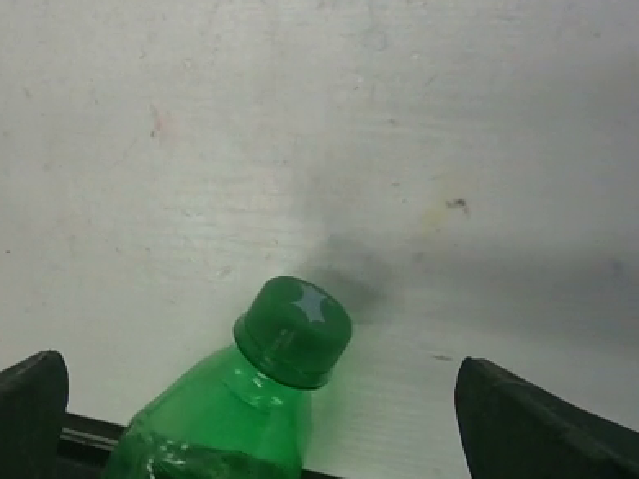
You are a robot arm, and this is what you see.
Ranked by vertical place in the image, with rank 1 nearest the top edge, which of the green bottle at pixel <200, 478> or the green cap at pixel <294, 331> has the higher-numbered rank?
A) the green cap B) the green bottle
B
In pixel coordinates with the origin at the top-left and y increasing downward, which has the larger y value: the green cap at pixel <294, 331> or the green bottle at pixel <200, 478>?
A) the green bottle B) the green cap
A
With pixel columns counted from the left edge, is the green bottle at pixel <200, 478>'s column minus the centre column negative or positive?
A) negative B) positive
A
